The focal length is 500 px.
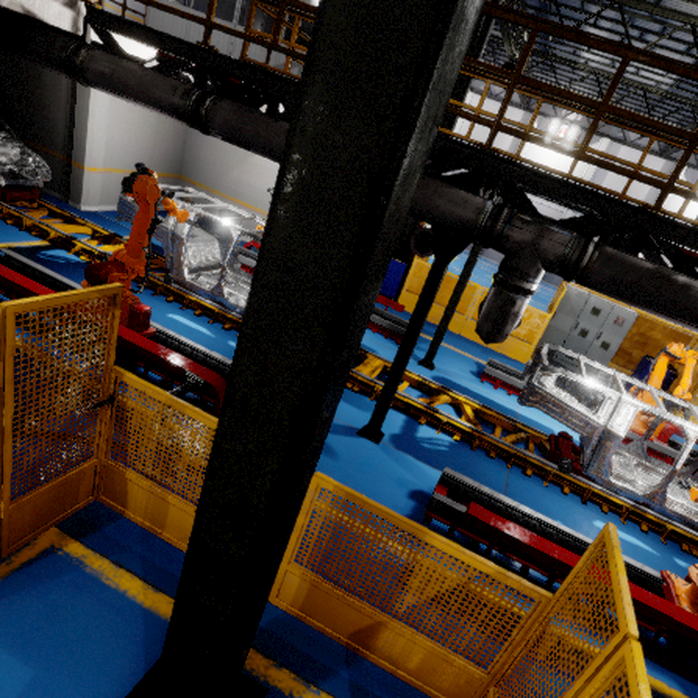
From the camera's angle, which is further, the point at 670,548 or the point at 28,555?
the point at 670,548

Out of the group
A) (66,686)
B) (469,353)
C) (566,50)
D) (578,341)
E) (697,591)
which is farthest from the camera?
(566,50)

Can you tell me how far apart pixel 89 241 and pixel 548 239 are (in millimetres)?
9406

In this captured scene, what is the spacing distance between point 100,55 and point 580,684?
338 inches

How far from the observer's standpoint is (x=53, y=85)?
1273 cm

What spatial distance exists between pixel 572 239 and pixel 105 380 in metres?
4.92

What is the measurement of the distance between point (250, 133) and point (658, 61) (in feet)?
14.9

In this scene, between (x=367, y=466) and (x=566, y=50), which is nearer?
(x=367, y=466)

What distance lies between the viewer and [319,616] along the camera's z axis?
13.9 feet

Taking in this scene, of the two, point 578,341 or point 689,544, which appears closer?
point 689,544

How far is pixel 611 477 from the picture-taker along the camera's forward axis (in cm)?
757

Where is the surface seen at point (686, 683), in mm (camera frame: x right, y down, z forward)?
(3654, 3630, 5001)

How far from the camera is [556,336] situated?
1457 cm

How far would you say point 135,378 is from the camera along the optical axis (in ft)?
14.1

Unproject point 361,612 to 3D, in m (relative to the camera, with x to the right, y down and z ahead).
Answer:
(0.11, 2.27, 4.06)

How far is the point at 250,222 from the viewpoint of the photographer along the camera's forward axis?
51.4 feet

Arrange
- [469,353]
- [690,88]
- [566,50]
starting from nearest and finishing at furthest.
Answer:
1. [469,353]
2. [690,88]
3. [566,50]

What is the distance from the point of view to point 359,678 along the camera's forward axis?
397 centimetres

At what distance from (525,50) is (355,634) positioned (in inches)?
245

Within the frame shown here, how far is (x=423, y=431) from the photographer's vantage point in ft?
27.3

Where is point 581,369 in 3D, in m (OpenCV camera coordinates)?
(3.77, 0.37, 8.00)

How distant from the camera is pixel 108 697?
3.31 metres

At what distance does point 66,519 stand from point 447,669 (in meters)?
3.65
